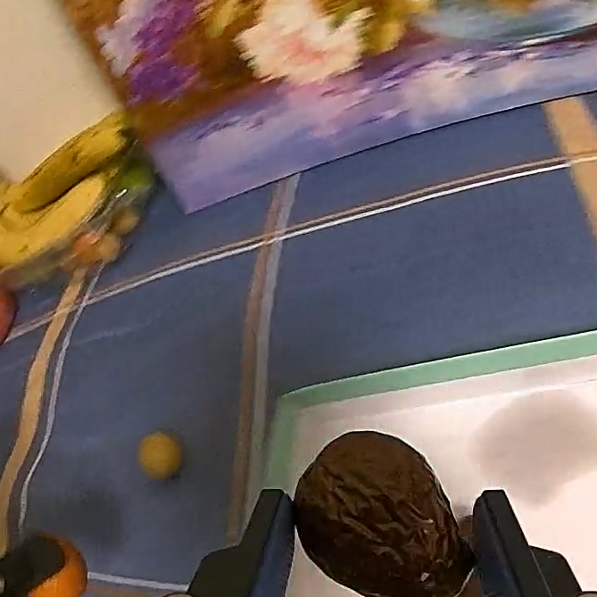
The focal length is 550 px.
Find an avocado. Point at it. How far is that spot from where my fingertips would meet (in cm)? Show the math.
Where the fingertips would meet: at (381, 514), depth ≈ 12.9 cm
Avocado: at (381, 519), depth ≈ 10.9 cm
Ahead = object depth - fingertip depth = 10.9 - 12.9 = -2.0 cm
Right of the fingertips ≈ 0.0 cm
Down from the fingertips ≈ -0.5 cm
Total distance = √(ahead² + right² + down²) = √((-2.0)² + 0.0² + (-0.5)²) = 2.1 cm
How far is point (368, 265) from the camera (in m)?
0.308
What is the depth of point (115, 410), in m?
0.334
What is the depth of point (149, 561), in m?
0.267
